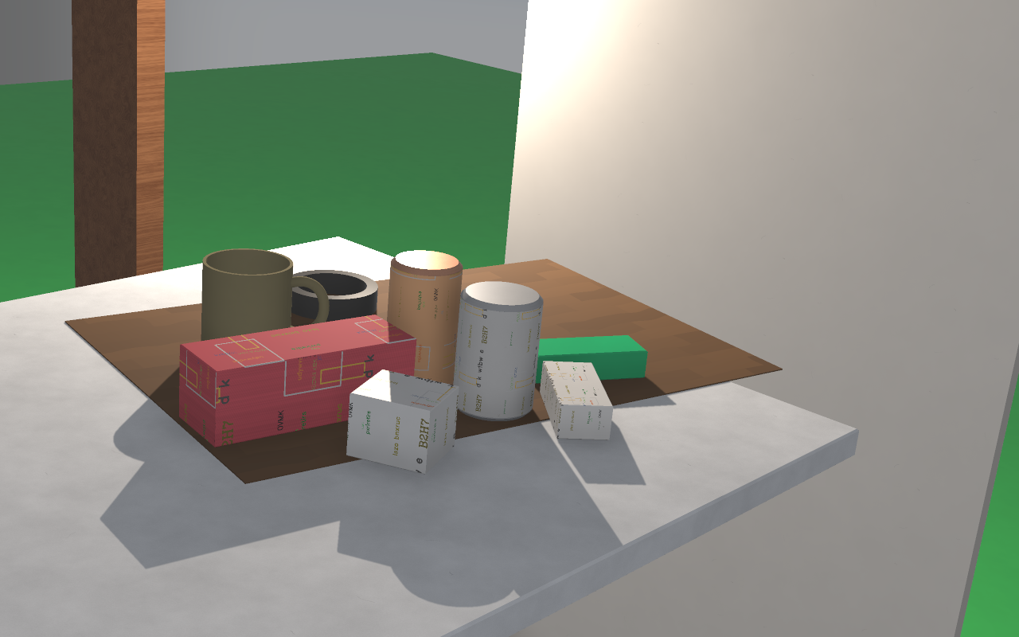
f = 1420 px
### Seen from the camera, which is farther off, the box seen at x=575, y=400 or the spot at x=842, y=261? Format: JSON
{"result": "spot at x=842, y=261"}

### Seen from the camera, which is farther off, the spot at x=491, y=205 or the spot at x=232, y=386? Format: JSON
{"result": "spot at x=491, y=205"}

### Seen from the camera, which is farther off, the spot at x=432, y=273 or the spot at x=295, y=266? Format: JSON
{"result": "spot at x=295, y=266"}

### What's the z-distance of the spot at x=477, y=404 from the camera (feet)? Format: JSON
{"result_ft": 4.1}

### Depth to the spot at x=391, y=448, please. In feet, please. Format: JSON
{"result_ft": 3.8}

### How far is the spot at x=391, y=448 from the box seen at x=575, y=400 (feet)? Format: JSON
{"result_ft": 0.6}

